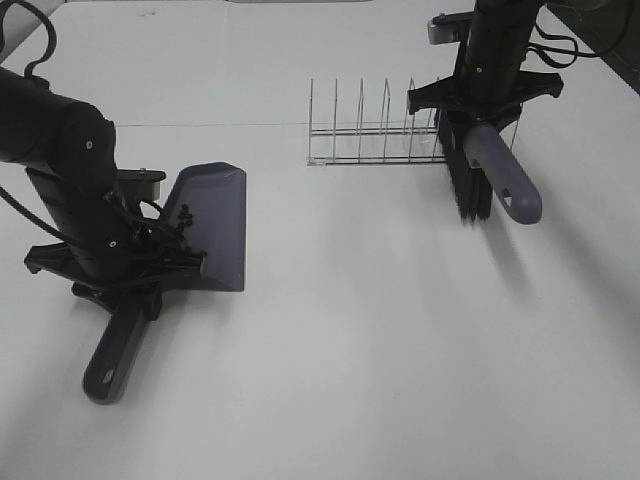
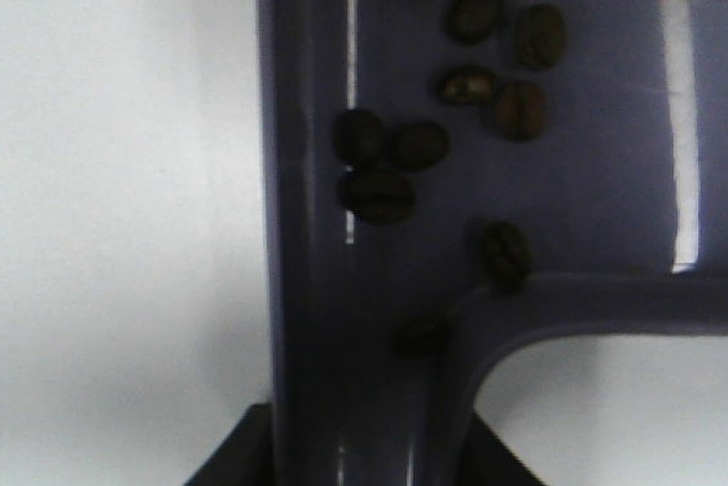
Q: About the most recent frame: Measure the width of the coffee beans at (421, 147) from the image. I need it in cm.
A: 1.2 centimeters.
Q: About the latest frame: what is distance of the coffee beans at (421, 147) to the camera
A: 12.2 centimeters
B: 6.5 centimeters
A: A: 12.2 centimeters
